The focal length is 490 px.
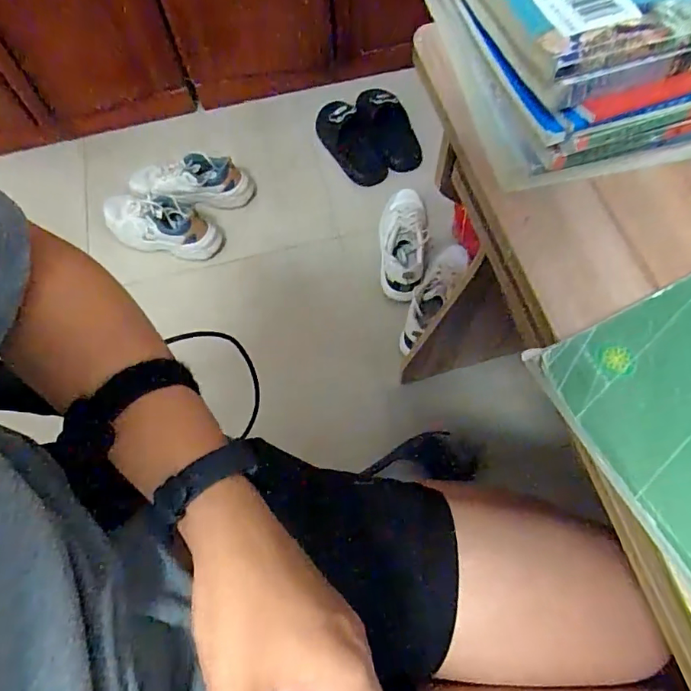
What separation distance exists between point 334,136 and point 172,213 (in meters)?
0.467

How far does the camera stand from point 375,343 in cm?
131.8

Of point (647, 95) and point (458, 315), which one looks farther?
point (458, 315)

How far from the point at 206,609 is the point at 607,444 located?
207mm

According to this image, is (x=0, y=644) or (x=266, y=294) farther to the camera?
(x=266, y=294)

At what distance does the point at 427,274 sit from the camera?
1.028 m

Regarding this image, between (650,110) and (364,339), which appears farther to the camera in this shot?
(364,339)

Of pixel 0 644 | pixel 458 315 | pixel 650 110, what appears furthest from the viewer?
pixel 458 315

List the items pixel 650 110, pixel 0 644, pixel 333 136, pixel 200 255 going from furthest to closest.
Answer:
1. pixel 333 136
2. pixel 200 255
3. pixel 650 110
4. pixel 0 644

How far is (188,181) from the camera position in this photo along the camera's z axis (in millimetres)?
1156

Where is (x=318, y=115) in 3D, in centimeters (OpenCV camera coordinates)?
(-7.2, -60.8, 130.5)

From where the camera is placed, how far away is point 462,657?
36.7 cm

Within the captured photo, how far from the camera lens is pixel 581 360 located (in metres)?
0.254

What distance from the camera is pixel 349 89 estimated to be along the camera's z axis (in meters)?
1.387

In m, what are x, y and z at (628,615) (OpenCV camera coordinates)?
(0.200, 0.190, 0.348)

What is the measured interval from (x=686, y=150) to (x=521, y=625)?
0.339m

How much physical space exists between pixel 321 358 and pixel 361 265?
29.0 cm

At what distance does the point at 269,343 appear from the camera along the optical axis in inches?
52.00

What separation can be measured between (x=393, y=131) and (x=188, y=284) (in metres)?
0.647

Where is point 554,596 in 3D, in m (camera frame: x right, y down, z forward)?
(0.156, 0.187, 0.367)

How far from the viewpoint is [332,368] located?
135.9cm

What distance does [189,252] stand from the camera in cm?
115.5

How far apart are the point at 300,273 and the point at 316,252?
6.8cm
